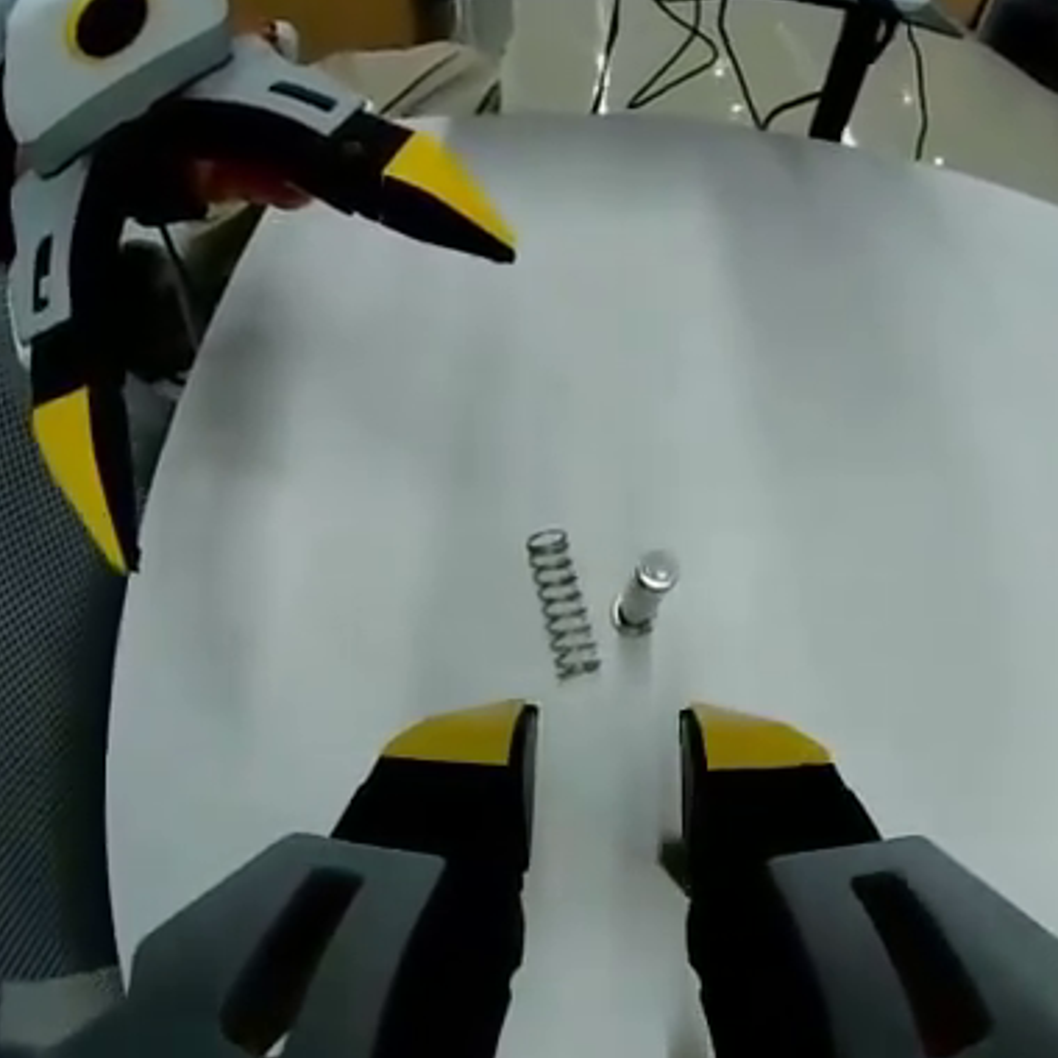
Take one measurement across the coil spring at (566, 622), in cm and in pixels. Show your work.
Physical size ≈ 5.6 cm
Endpoints: (543, 530), (580, 676)
Size in pixels = √((580 - 543)² + (676 - 530)²) = 151 px
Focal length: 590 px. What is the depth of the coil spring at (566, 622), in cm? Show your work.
Distance = focal length · physical size / size in pixels = 590 · 5.6 / 151 = 21.9 cm
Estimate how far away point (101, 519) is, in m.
0.113
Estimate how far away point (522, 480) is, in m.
0.230
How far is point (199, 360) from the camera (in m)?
0.249
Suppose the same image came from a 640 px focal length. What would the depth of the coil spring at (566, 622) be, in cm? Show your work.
Distance = focal length · physical size / size in pixels = 640 · 5.6 / 151 = 23.7 cm
